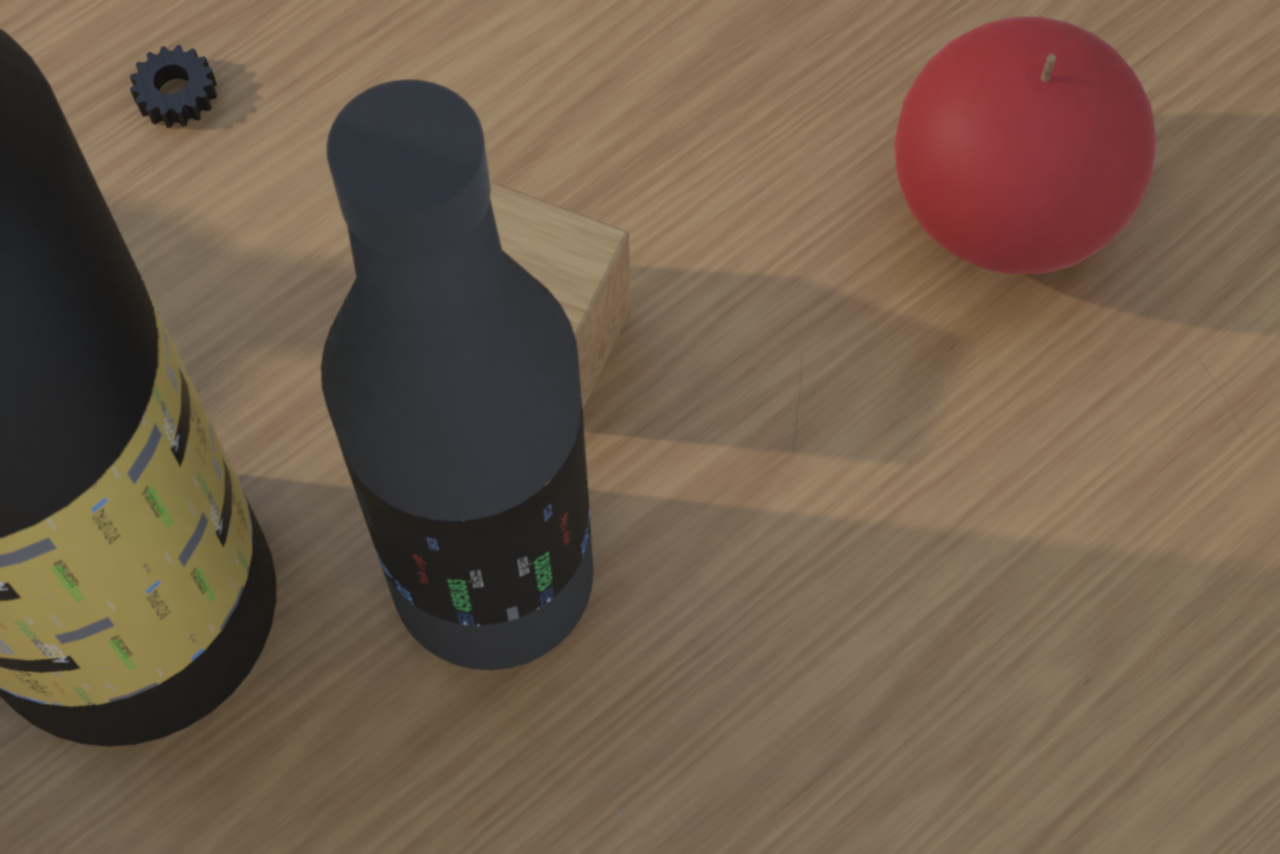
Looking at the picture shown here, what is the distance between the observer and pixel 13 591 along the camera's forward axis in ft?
1.478

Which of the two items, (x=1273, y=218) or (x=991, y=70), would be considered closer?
(x=991, y=70)

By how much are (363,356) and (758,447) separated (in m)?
0.199

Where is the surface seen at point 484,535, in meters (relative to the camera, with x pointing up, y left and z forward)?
(-0.026, 0.038, 0.479)

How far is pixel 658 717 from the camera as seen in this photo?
0.568m

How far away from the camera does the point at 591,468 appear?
600mm

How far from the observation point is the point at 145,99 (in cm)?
64.7

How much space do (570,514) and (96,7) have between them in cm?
28.7

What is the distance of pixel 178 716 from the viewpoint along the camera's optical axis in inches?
21.92

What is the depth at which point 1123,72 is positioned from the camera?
58.3 centimetres

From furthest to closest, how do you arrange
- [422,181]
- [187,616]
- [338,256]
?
[338,256]
[187,616]
[422,181]

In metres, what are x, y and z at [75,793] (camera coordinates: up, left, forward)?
(-0.103, 0.159, 0.559)

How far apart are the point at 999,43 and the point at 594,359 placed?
5.96 inches

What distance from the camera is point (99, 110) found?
0.655m

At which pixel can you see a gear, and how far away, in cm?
(166,72), 65.5 cm

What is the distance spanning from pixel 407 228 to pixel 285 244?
0.268 metres

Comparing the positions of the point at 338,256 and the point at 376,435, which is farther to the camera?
the point at 338,256

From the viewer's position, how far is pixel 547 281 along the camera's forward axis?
57.0 cm
